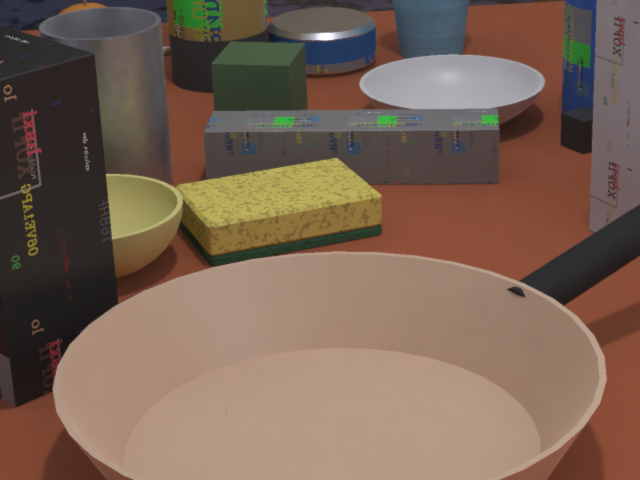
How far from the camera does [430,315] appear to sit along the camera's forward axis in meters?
0.790

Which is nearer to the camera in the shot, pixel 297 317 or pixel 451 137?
pixel 297 317

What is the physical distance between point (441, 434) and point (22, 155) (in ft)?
0.750

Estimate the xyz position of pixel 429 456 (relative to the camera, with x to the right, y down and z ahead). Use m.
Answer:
(0.048, 0.095, 0.701)

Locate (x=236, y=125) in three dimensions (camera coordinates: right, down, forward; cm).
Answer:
(-5.3, -7.3, 101.8)

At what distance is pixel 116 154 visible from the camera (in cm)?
98.1

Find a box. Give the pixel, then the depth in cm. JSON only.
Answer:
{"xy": [360, 143], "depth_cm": 100.5}

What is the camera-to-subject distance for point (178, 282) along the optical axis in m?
0.783

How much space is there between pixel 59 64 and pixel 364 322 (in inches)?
7.86

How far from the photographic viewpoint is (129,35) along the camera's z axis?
37.70 inches

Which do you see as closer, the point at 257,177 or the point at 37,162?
the point at 37,162

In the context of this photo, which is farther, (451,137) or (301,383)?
(451,137)

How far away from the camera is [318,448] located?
71.1cm

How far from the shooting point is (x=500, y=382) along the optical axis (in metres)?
0.757

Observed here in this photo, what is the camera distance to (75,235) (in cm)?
76.1

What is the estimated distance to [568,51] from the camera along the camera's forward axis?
1.093 meters

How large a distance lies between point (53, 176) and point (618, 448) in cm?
28.6

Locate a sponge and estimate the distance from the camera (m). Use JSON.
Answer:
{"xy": [278, 211], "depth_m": 0.911}

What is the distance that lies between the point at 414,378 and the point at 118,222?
25.3 centimetres
